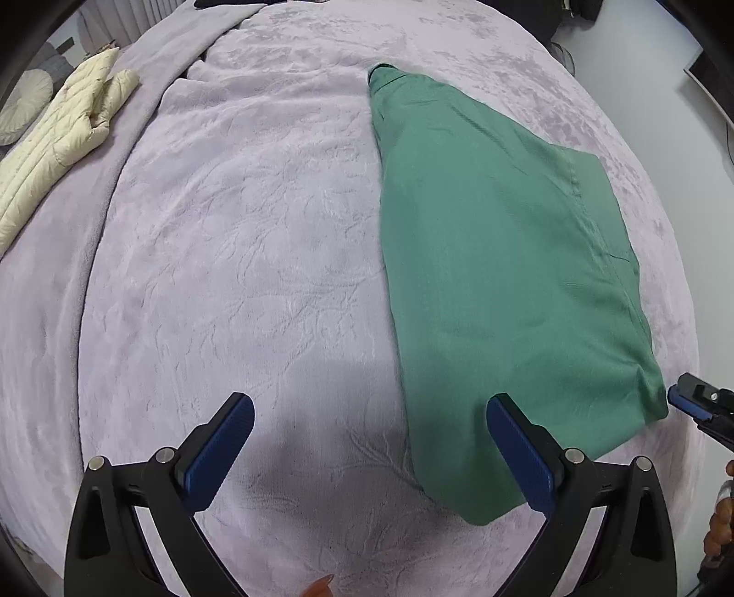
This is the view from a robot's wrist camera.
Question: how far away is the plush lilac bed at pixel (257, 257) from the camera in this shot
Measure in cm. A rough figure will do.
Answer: 20 cm

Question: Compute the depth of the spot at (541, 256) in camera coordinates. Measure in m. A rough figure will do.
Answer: 0.16 m

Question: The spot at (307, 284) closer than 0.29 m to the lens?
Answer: yes

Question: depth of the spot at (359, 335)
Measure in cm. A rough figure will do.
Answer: 19 cm

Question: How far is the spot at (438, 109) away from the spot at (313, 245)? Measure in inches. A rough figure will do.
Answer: 6 in

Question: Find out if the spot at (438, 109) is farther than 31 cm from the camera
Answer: no

